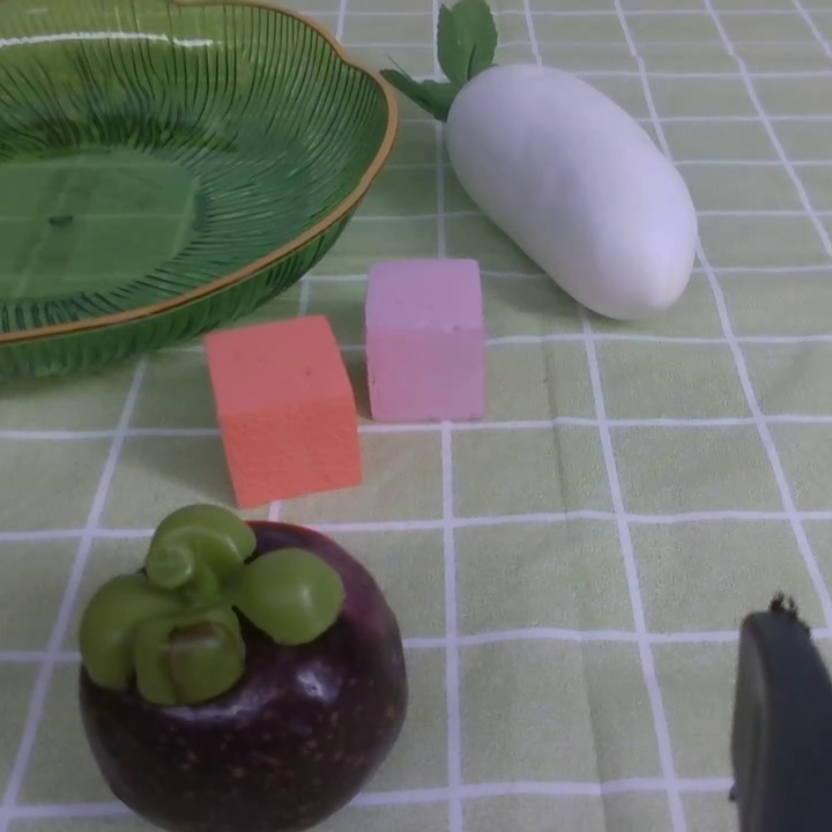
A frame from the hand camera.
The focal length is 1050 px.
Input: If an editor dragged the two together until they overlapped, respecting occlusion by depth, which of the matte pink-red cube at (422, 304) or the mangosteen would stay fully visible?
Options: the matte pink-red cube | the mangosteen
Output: the mangosteen
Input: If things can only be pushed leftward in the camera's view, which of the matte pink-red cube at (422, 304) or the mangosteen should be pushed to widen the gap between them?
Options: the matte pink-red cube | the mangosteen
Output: the mangosteen
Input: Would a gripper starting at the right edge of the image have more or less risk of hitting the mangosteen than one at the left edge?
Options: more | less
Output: less
